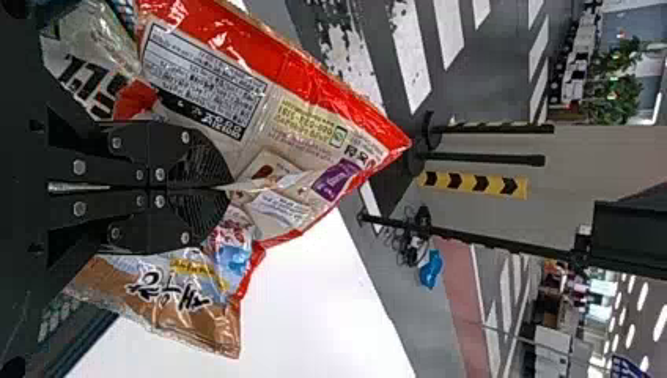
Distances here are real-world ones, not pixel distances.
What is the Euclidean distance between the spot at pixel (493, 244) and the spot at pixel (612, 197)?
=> 0.97 metres
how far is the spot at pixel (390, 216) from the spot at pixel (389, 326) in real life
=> 1.57 metres
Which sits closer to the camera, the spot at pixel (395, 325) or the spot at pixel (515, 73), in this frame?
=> the spot at pixel (395, 325)
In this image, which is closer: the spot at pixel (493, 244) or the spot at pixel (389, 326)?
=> the spot at pixel (389, 326)
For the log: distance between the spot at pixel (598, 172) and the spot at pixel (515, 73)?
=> 3.50 metres
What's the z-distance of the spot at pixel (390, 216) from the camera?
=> 2.49 metres
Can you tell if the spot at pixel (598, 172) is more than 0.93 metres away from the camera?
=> yes
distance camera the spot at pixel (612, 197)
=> 2.03 metres
